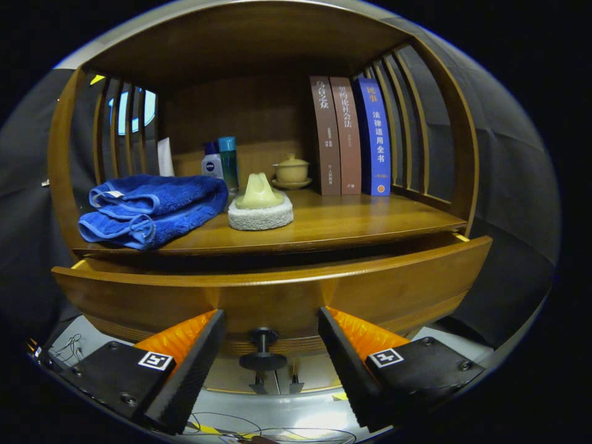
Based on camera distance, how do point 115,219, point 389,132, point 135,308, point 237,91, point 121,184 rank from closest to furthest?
point 135,308, point 115,219, point 121,184, point 389,132, point 237,91

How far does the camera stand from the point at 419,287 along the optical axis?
0.14 m

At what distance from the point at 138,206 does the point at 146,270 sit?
0.08 m

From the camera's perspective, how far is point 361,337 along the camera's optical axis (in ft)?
0.29

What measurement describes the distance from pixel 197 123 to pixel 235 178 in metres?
0.22

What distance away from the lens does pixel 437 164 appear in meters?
0.28

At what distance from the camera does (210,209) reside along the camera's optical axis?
249 millimetres

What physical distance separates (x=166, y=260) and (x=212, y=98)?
1.565 ft

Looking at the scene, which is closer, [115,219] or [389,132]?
[115,219]

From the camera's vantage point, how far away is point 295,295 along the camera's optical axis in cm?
12.2

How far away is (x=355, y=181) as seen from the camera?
348 mm

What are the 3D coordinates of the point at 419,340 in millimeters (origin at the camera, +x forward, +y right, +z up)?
(68, 64, -64)

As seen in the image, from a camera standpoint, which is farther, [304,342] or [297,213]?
[297,213]

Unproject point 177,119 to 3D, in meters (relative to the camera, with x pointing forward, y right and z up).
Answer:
(0.396, -0.298, 0.318)

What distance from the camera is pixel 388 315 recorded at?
0.463 feet

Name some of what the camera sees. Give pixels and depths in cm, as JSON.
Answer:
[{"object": "wooden drawer", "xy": [150, 296], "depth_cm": 10.8}, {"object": "folded blue towel", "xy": [150, 209], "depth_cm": 17.3}, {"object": "white round sponge", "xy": [261, 214], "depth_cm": 19.6}, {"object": "saucer", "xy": [293, 186], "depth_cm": 40.3}]

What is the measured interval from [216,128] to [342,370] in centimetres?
54.5

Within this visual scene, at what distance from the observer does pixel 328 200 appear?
31.6 cm
